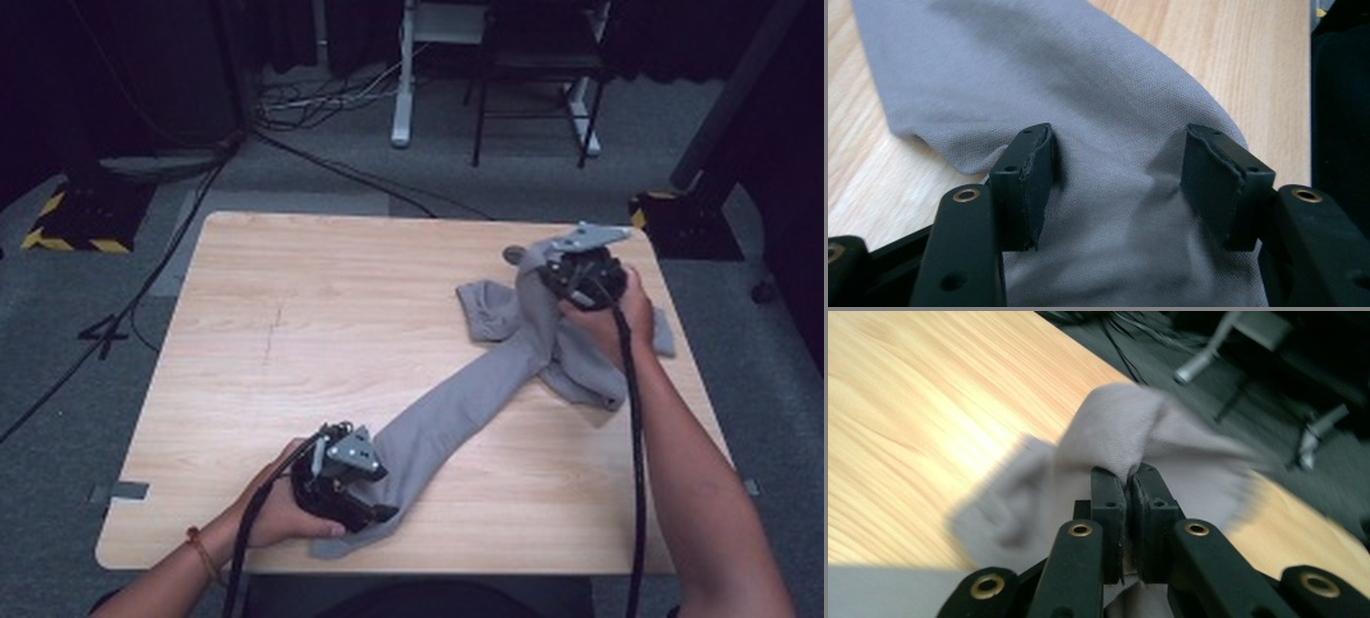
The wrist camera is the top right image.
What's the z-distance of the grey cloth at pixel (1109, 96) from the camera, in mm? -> Roughly 120 millimeters
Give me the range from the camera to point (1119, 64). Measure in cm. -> Roughly 11.8 centimeters
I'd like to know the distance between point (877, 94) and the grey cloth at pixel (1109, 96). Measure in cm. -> Roughly 9.1 centimeters
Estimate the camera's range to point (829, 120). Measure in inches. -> Roughly 4.5 inches
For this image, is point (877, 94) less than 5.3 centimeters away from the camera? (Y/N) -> N
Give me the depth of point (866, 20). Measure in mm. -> Roughly 123 millimeters
